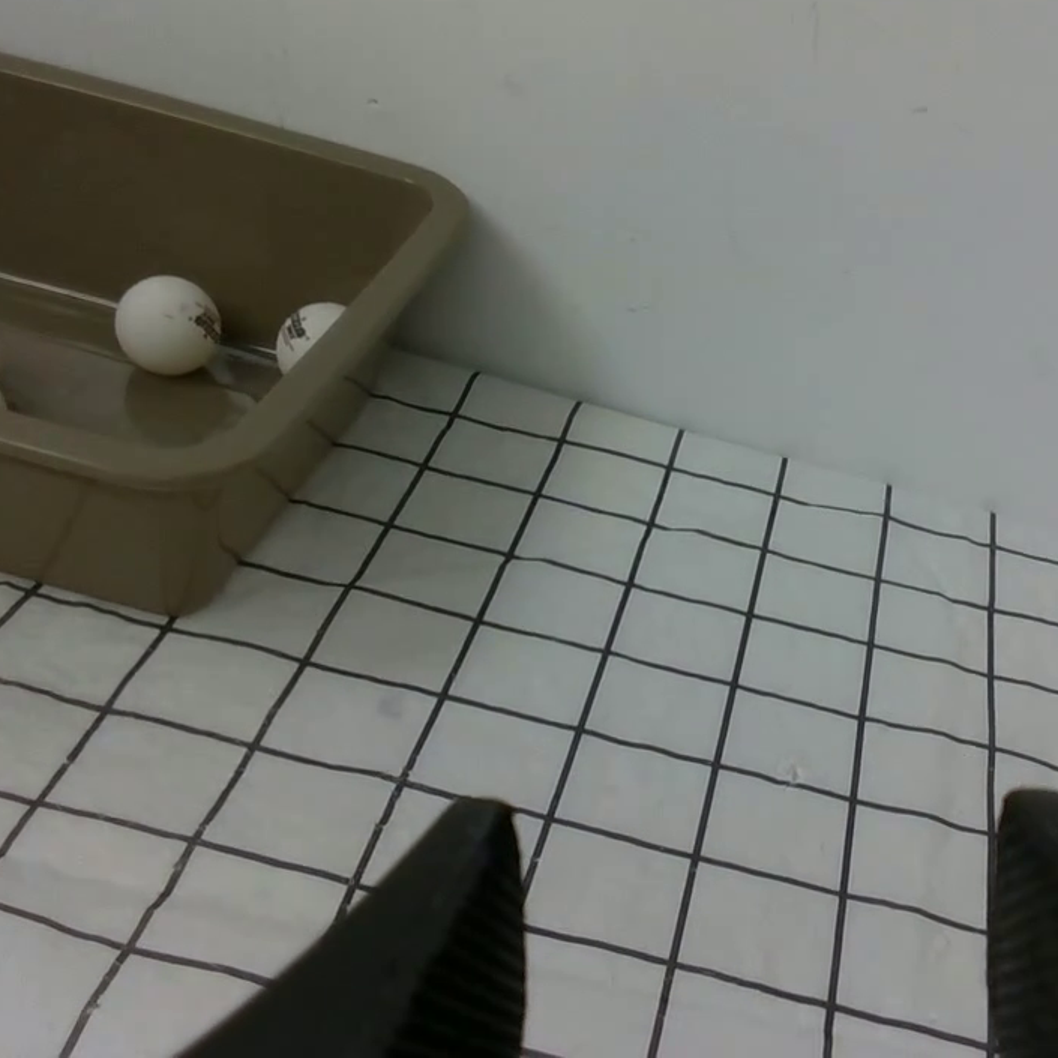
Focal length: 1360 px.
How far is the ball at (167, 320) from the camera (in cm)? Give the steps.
Physical size ~ 3.9 cm
Opposite edges: (167, 276), (167, 374)
Size in the image = 374 - 276 = 98 px
Depth = focal length * physical size / size in the image = 1360 * 3.9 / 98 = 54.1 cm
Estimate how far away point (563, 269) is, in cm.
57.1
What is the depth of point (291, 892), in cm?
39.0
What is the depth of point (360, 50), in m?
0.530
